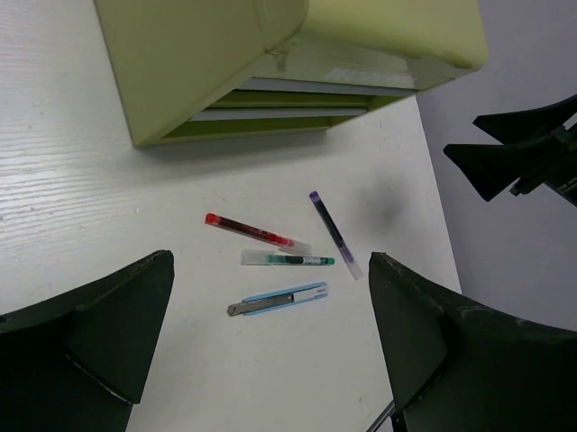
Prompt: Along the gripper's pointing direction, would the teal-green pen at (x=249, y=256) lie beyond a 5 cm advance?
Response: Yes

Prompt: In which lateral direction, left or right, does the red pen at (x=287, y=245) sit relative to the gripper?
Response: Right

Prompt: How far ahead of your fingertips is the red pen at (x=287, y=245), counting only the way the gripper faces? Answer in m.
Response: 0.154 m

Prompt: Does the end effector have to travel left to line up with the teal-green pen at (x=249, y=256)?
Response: Yes

